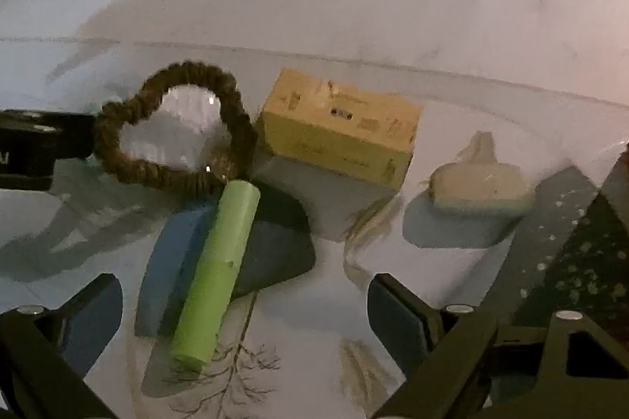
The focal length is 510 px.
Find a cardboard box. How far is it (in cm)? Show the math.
Pixel: (349, 131)
Endpoints: (265, 103), (413, 148)
Span in the image = √((413 − 265)² + (148 − 103)²) = 155 px
Physical span ≈ 6.9 cm
Distance from the camera = focal length × physical span / span in the image = 510 × 6.9 / 155 = 22.7 cm
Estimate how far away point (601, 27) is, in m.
0.29
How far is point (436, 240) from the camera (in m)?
0.21
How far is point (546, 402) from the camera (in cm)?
5.5
